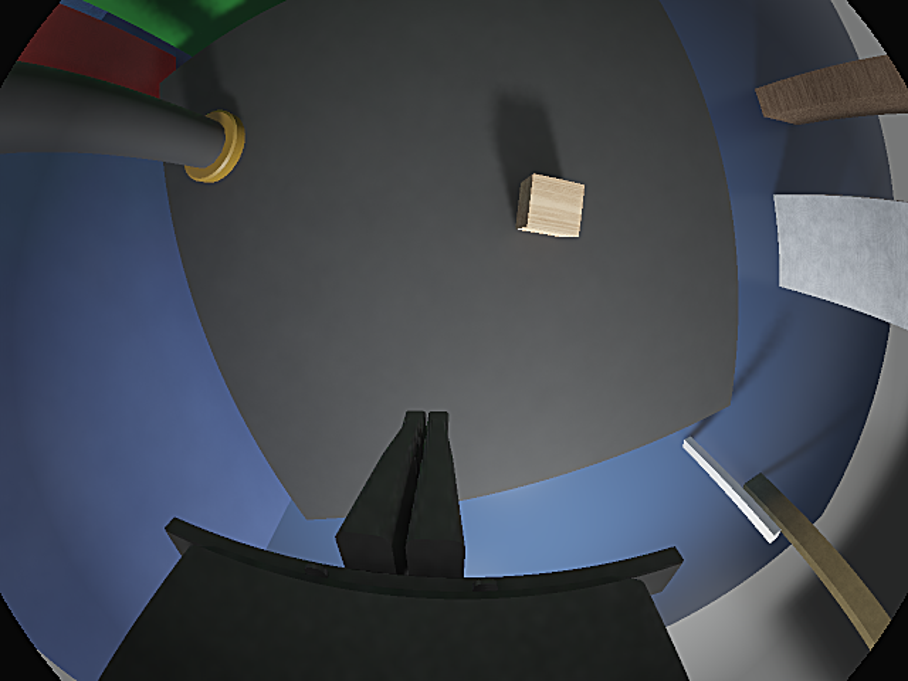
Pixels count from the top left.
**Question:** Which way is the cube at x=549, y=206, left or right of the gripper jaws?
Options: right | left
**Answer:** right

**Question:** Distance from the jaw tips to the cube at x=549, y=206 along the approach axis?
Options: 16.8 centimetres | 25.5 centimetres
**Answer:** 16.8 centimetres

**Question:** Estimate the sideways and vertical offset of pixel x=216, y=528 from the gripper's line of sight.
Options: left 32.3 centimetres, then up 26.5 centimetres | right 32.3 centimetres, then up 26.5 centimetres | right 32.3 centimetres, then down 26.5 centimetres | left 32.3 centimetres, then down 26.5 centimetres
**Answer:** left 32.3 centimetres, then down 26.5 centimetres

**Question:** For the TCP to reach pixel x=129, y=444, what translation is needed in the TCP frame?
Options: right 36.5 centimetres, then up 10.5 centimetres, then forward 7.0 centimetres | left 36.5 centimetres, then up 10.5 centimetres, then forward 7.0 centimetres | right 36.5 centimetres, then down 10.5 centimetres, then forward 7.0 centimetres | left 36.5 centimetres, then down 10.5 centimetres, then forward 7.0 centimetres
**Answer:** left 36.5 centimetres, then down 10.5 centimetres, then forward 7.0 centimetres

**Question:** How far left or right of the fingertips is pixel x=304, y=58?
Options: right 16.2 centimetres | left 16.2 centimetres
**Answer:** left 16.2 centimetres

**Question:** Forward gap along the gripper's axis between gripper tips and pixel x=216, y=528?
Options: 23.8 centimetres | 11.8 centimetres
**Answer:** 11.8 centimetres

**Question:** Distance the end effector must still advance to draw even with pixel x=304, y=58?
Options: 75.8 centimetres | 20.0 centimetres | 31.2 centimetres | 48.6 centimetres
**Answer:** 20.0 centimetres

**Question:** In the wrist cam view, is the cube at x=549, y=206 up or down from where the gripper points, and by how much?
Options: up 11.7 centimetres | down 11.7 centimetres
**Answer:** up 11.7 centimetres

